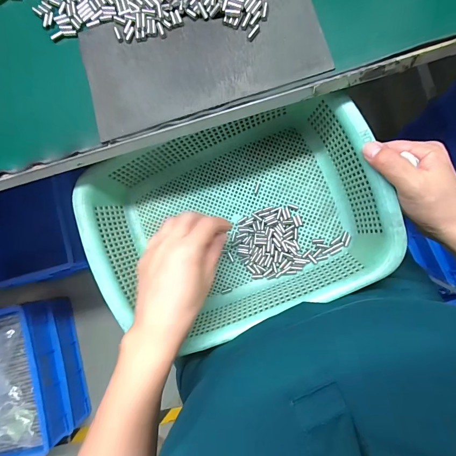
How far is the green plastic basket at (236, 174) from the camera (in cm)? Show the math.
Edge pixels: (102, 295), (392, 186)
Actual size ≈ 34.4 cm
Size in pixels = √((392 - 102)² + (295 - 186)²) = 310 px
Focal length ≈ 300 px
Depth = focal length × actual size / size in pixels = 300 × 34.4 / 310 = 33.3 cm
